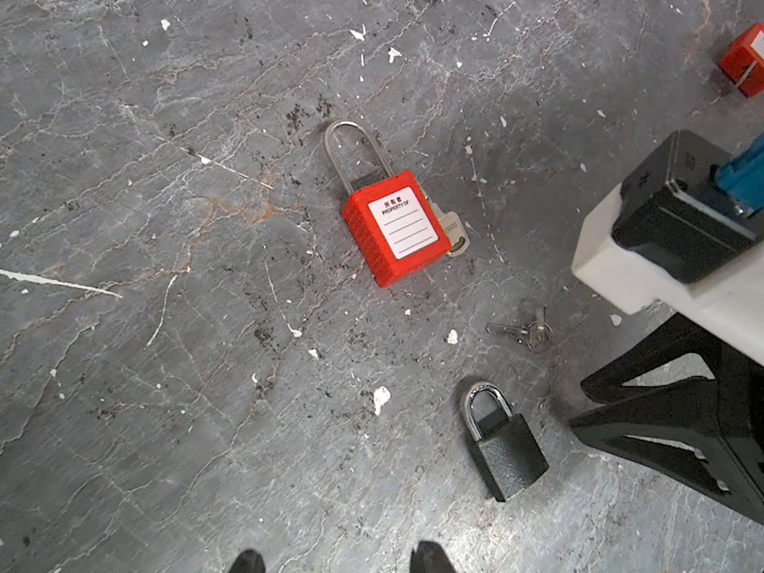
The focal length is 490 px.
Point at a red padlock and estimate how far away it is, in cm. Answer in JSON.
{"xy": [398, 228], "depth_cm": 24.2}
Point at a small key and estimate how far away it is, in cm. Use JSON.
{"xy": [521, 330], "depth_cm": 27.0}
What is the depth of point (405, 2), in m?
0.315
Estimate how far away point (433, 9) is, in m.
0.321
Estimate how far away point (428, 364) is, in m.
0.249
